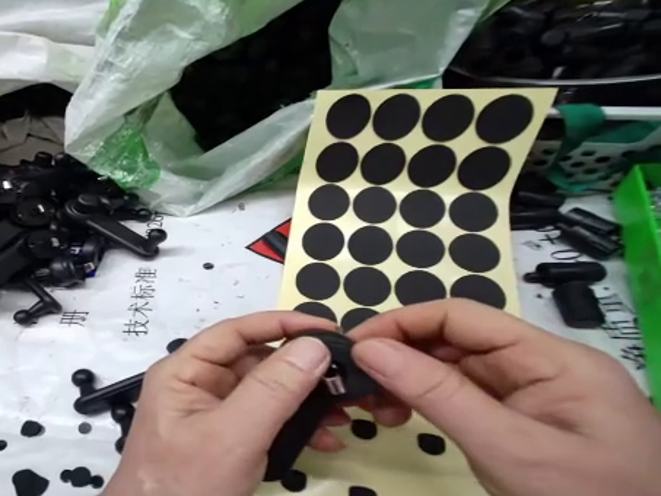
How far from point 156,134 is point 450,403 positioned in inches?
15.18

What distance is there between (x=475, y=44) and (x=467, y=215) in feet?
0.673

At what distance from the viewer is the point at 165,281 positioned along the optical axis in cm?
34.6

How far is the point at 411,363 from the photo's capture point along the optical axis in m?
0.176

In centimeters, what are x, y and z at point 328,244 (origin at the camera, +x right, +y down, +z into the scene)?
(-0.4, -0.4, 37.2)

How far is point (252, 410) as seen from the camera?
0.152 metres

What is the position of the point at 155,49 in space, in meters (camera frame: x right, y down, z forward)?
(-0.101, -0.162, 0.265)

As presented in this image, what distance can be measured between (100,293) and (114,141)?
16.8 centimetres

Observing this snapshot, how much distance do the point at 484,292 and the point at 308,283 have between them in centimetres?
10.7

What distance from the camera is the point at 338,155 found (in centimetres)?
38.0

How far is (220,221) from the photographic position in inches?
15.77

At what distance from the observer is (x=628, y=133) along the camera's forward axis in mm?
422

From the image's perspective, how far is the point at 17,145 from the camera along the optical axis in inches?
19.01

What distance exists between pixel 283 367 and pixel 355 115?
272 mm

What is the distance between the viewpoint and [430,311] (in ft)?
0.639

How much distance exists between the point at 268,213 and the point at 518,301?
18.9 cm

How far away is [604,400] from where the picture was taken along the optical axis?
16.8 cm

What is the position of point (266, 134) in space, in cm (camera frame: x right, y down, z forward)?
(-5.0, -12.2, 38.0)
